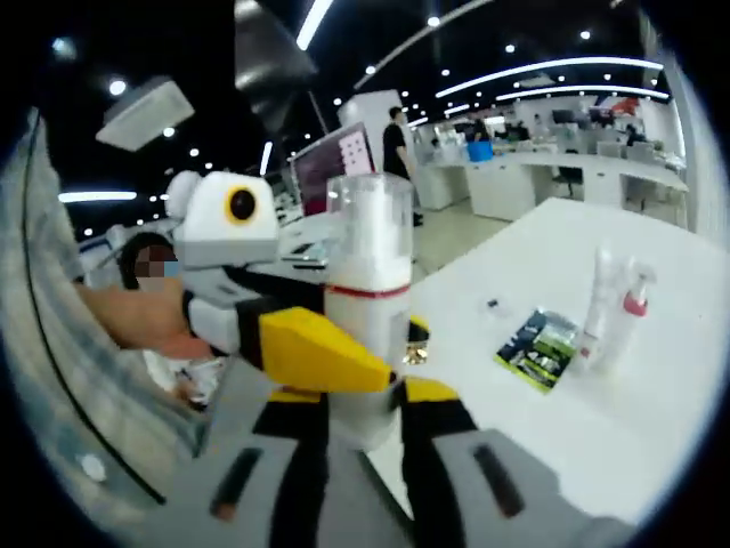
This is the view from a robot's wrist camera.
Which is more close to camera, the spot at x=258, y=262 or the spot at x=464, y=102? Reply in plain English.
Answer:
That would be the spot at x=258, y=262.
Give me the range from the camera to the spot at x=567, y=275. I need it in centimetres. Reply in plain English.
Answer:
It's 39.6 cm away.
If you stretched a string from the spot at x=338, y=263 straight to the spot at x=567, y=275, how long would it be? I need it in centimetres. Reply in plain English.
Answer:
Looks like 55.9 cm.
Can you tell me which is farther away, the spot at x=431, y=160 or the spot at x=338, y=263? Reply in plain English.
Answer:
It's the spot at x=431, y=160.
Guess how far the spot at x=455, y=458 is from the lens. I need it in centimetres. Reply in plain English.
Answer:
It's roughly 4.4 cm from the lens.
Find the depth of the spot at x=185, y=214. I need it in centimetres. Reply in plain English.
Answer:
Depth: 12.8 cm.
